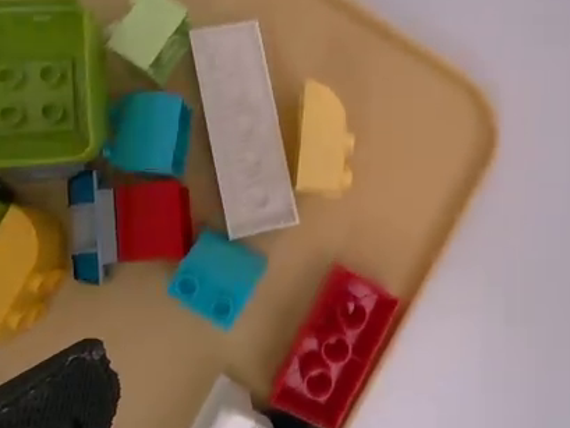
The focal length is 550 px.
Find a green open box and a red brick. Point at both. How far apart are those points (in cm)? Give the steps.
Green open box: pixel (34, 115), depth ≈ 22.6 cm
Red brick: pixel (339, 350), depth ≈ 23.7 cm
Gap across the image ≈ 16.3 cm
Depth gap = 23.7 - 22.6 = 1.1 cm
Total distance = √(gap across the image² + depth gap²) = √(16.3² + 1.1²) = 16.3 cm
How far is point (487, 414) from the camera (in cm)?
27.2
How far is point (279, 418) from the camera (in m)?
0.239
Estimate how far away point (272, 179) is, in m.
0.249
